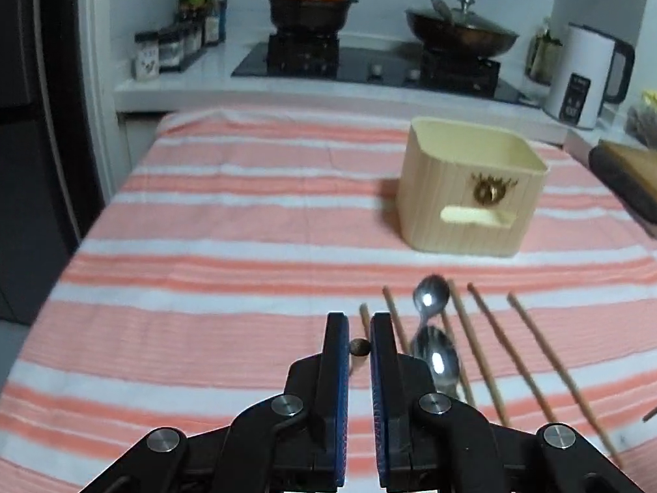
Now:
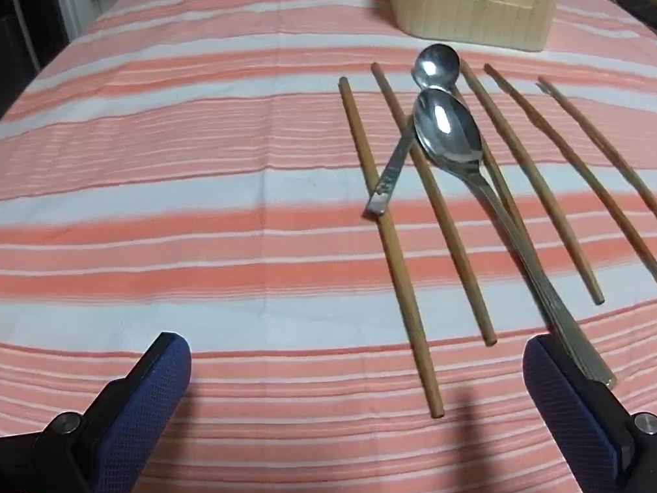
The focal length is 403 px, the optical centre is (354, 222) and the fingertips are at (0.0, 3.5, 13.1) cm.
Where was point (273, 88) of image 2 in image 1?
[310, 308]
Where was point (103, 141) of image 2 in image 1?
[178, 339]
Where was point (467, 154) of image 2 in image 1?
[449, 379]
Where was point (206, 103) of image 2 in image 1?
[259, 318]
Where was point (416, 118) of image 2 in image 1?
[416, 351]
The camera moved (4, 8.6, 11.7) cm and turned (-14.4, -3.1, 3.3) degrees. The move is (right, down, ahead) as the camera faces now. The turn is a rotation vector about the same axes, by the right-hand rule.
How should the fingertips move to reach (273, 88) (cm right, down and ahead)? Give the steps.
In image 1: (310, 308)
Lens distortion: too large to triangulate
Depth ≈ 27.9 cm
Right of the camera ≈ -5.9 cm
Down from the camera ≈ -9.8 cm
Offset = (right, down, depth) − fingertips = (-5.9, -9.8, 27.9) − (0.0, 3.5, 13.1) = (-5.9, -13.3, 14.8) cm
Is that point where the fingertips would close? no
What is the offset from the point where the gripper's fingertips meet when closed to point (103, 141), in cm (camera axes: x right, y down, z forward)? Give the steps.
In image 1: (178, 339)
Lens distortion: too large to triangulate
Depth ≈ 23.8 cm
Right of the camera ≈ -17.6 cm
Down from the camera ≈ -5.6 cm
Offset = (right, down, depth) − fingertips = (-17.6, -5.6, 23.8) − (0.0, 3.5, 13.1) = (-17.6, -9.1, 10.7) cm
Is that point where the fingertips would close? no
